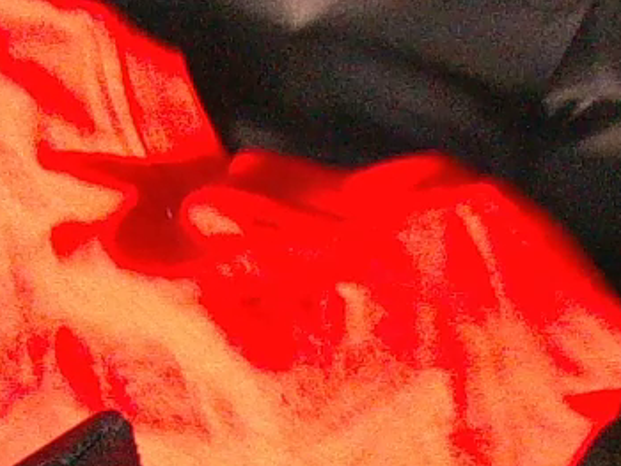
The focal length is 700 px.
The actual distance between the point at x=153, y=408 and the point at x=598, y=45 is close to 15.9 centimeters.
The range from the camera to the point at x=598, y=45 is 17.5 centimeters.
In this image, the point at x=4, y=202 is behind the point at x=208, y=275 by roughly 6.3 centimeters.
From where the picture was taken, the point at x=167, y=156 is about 25.0 centimeters away.
In this image, the depth of the point at x=153, y=408 is roughly 20.6 centimeters.
